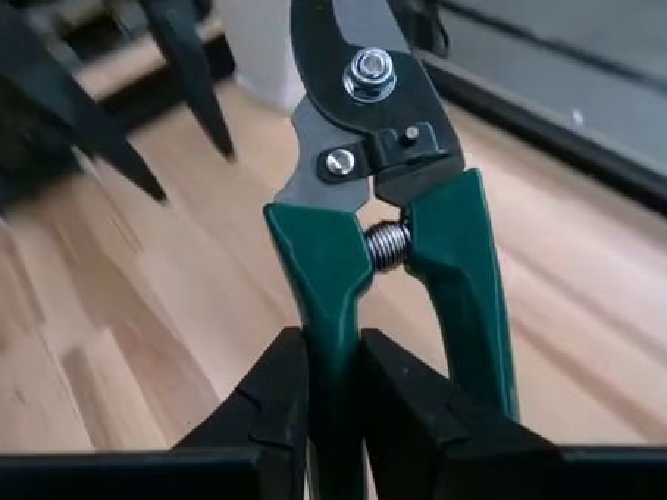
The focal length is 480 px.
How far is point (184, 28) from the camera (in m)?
0.169
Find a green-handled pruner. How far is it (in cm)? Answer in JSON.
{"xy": [373, 127], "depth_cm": 10.6}
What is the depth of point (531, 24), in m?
1.919
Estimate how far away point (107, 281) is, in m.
0.405
